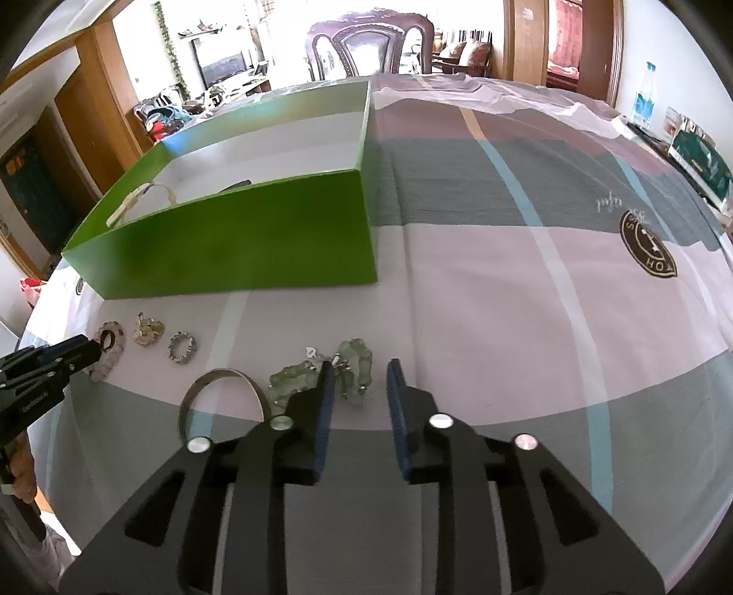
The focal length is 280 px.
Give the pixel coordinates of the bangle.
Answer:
[220, 389]

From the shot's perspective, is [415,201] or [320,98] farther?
[320,98]

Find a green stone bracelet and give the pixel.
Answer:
(352,361)

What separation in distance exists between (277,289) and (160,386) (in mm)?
102

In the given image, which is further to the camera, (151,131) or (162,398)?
(151,131)

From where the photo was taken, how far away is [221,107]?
23.87 inches

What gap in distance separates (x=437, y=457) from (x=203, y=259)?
0.153 metres

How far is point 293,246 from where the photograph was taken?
138 mm

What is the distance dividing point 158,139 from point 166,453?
3.253 metres

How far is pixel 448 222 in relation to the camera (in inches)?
7.35

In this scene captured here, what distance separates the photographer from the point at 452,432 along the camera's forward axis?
7.1 centimetres

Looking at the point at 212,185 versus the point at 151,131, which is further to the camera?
the point at 151,131

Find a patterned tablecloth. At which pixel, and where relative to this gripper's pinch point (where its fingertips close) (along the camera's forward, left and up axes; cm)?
(504, 274), offset (2.6, -8.4, 5.1)

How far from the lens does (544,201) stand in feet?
0.630

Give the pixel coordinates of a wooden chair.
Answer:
(371, 41)

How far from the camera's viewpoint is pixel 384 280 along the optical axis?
6.44 inches

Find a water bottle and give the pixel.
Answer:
(642, 105)

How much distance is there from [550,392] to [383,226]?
0.148 metres

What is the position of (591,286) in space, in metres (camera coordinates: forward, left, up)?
(0.140, -0.149, 0.008)

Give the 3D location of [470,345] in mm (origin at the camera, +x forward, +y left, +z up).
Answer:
(133, -54, -24)

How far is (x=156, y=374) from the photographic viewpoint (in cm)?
14.4

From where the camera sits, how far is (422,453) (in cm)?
6.8
